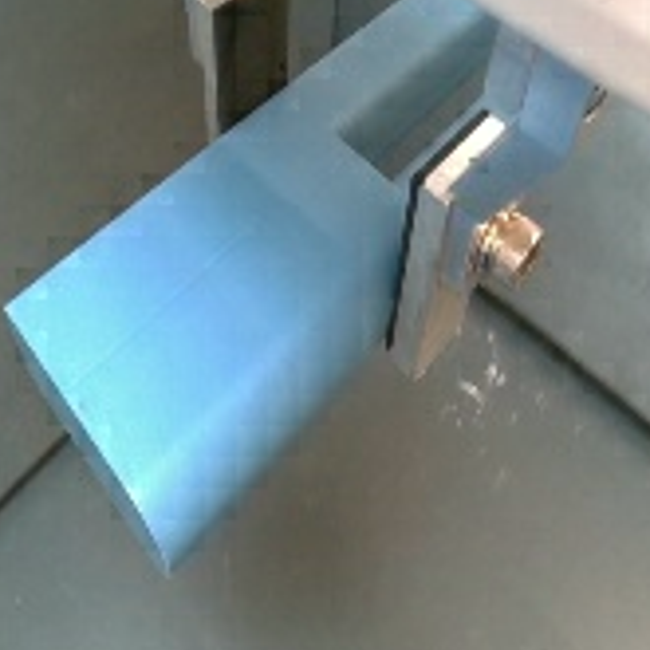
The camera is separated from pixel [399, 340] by 14.0 cm.
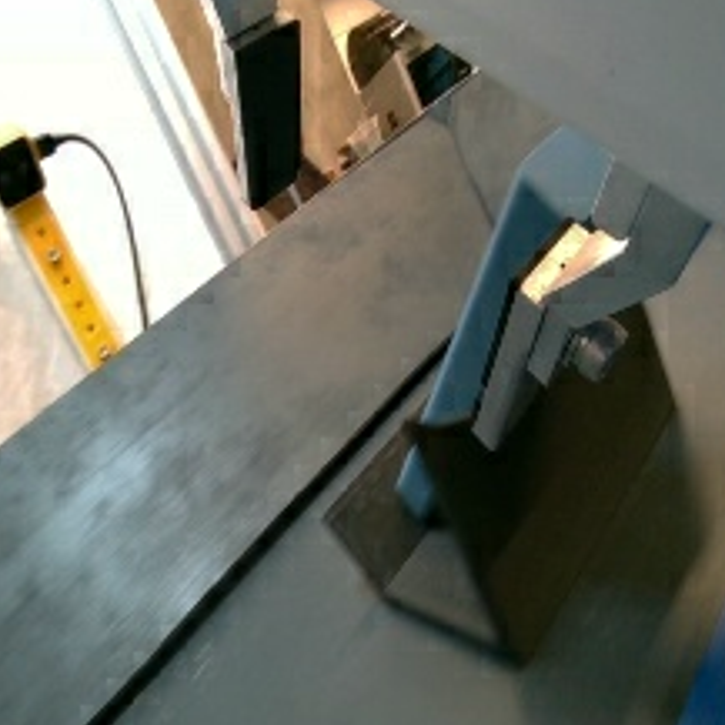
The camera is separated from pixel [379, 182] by 57.5 cm.
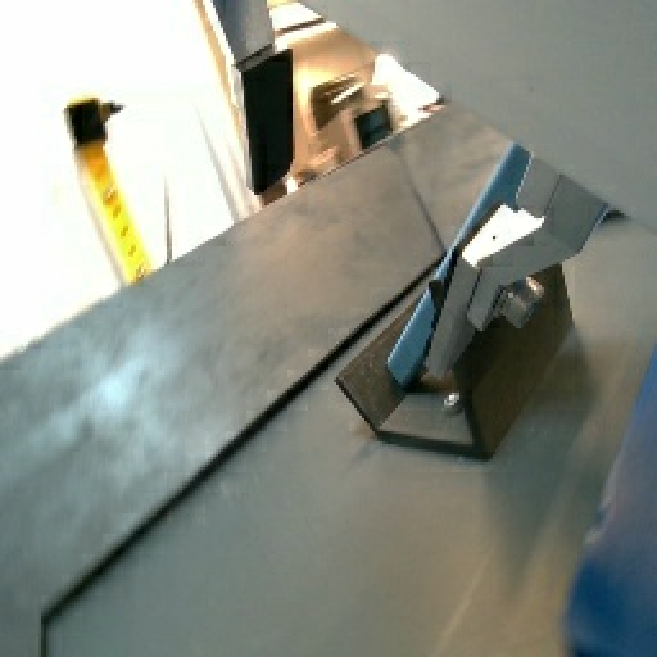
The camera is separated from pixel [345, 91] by 307.4 cm.
